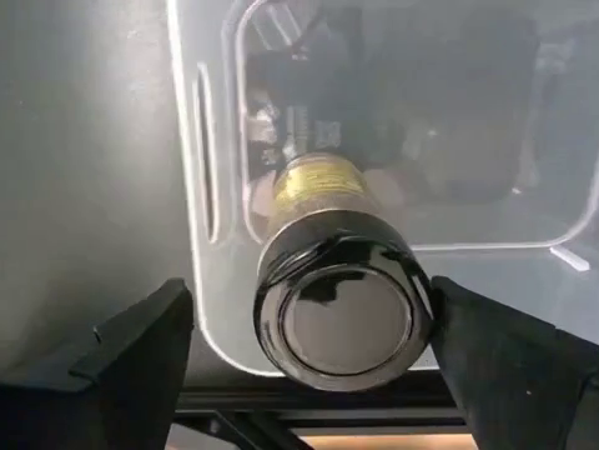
the dark-grey-capped spice jar @ column 340, row 300 horizontal offset from tool tip - right by 0.006 meters
the dark-grey-capped spice jar @ column 340, row 300 observed depth - 0.094 meters
